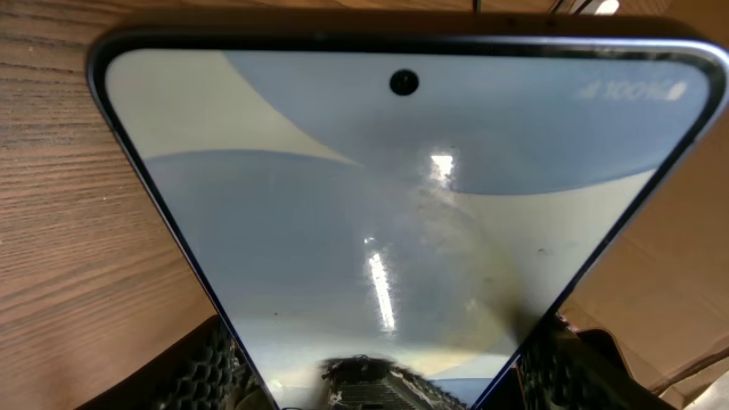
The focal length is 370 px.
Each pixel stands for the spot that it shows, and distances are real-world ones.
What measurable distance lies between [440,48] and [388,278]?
46 mm

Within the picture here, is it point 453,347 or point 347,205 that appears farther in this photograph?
point 453,347

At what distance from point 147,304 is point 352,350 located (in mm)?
225

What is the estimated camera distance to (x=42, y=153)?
150 millimetres

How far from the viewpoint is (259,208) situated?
0.066 metres

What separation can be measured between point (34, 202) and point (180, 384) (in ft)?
0.492

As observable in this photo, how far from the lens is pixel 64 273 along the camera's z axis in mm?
197

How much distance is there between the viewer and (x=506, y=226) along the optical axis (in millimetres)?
65

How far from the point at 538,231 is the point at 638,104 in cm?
2.5

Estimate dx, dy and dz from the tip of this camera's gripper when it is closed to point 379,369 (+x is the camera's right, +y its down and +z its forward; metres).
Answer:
(0.005, 0.011, 0.005)

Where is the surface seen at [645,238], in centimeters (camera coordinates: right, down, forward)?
(51.7, 6.1, 67.8)

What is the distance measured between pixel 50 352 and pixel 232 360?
22.1 centimetres

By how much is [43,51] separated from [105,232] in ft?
0.326

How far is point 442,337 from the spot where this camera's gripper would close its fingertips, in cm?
2.1

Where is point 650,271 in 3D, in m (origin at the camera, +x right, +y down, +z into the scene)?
(0.530, 0.122, 0.680)

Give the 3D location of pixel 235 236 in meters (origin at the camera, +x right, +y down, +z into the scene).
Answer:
(-0.025, 0.006, 0.070)

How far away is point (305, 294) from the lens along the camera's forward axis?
0.264 ft

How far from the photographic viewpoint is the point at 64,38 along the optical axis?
0.426 ft

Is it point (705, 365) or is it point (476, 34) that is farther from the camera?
point (705, 365)

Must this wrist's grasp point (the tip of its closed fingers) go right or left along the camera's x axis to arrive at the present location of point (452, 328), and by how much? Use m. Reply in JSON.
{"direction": "right", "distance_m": 0.021}

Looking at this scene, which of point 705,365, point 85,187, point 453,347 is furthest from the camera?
point 705,365

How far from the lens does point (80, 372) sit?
26.2cm

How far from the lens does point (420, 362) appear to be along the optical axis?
0.097 meters

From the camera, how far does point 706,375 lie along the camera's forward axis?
65.1cm

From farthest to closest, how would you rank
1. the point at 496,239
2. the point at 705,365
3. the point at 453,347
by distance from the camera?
the point at 705,365
the point at 453,347
the point at 496,239

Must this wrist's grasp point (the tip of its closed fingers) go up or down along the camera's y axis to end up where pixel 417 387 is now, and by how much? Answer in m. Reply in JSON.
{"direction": "down", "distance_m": 0.017}

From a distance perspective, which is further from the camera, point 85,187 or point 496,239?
point 85,187
